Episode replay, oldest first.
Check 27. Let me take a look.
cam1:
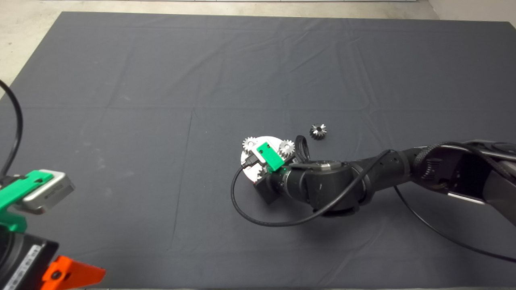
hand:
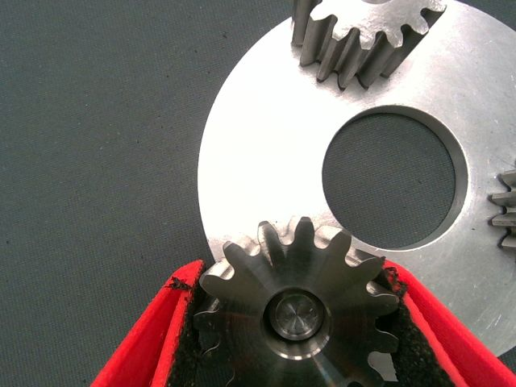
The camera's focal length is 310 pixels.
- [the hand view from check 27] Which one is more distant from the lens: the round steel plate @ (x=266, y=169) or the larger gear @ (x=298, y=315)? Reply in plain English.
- The round steel plate sits farther back.
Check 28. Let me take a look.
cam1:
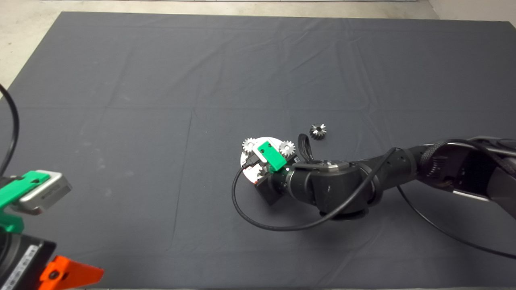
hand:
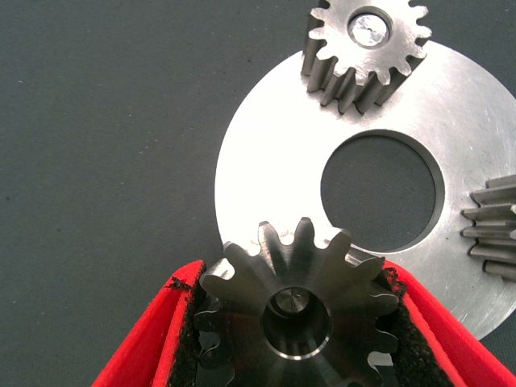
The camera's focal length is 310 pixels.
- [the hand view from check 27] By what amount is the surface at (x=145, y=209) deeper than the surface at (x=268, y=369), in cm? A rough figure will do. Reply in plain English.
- Depth difference is 4 cm.
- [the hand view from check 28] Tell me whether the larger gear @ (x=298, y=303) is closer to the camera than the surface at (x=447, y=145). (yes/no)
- yes
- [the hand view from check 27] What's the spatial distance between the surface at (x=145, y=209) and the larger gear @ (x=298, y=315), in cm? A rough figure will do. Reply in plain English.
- 7 cm
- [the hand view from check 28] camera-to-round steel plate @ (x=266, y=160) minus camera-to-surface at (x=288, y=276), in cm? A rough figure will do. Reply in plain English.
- by 6 cm
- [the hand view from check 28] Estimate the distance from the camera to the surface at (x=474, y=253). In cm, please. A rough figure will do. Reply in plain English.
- Estimated at 12 cm.
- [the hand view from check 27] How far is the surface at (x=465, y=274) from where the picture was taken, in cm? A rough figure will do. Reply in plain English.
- About 11 cm.
